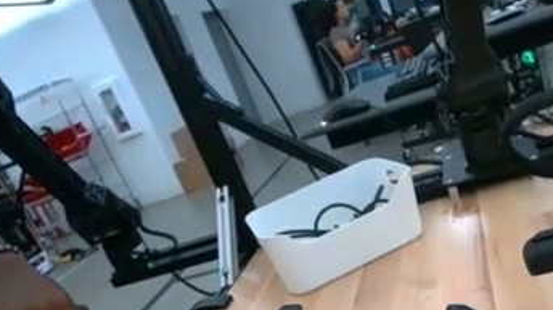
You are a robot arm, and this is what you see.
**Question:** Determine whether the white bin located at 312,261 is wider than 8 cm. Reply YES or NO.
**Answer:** YES

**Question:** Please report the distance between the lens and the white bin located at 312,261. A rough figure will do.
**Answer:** 58 cm

